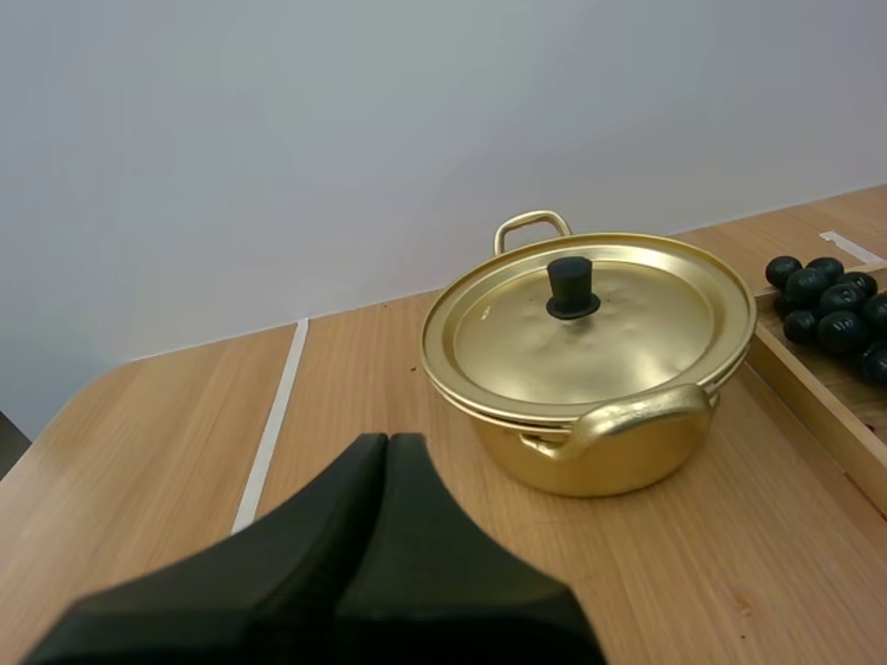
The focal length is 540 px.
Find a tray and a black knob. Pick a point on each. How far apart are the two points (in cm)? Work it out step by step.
Tray: pixel (829, 401), depth ≈ 25.8 cm
Black knob: pixel (574, 301), depth ≈ 27.2 cm
Difference in the image plane ≈ 13.0 cm
Depth difference = 27.2 - 25.8 = 1.4 cm
Total distance = √(difference in the image plane² + depth difference²) = √(13.0² + 1.4²) = 13.1 cm
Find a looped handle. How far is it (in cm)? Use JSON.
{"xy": [543, 215], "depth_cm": 35.7}
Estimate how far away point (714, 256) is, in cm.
29.1
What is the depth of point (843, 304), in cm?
28.1
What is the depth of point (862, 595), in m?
0.208
